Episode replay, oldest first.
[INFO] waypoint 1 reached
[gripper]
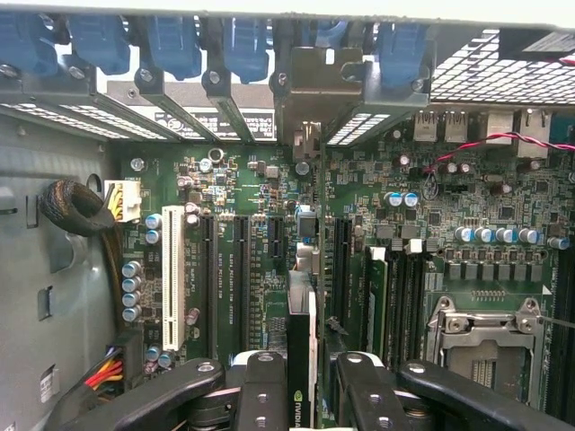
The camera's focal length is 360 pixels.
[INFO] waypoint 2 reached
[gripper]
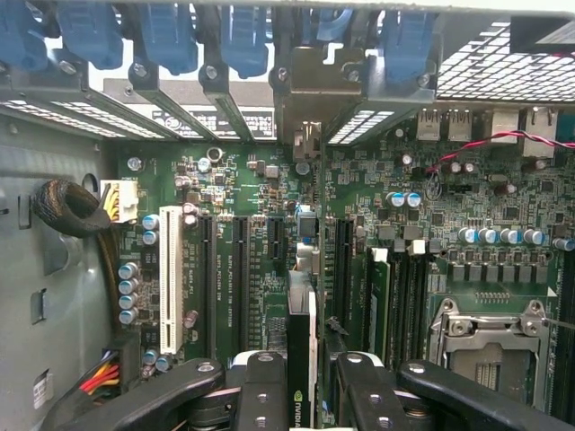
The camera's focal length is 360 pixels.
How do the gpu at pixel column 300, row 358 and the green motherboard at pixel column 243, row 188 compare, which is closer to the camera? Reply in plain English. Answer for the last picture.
The gpu is nearer.

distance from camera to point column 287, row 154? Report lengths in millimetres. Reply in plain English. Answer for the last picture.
Roughly 211 millimeters from the viewpoint.

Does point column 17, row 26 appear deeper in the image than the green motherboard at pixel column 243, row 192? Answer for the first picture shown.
nope

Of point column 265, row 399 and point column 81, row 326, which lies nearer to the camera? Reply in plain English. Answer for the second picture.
Pretty sure it's point column 265, row 399.

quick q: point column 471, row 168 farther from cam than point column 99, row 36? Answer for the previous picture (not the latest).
yep

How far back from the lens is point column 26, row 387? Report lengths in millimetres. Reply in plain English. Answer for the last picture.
Its depth is about 150 millimeters.

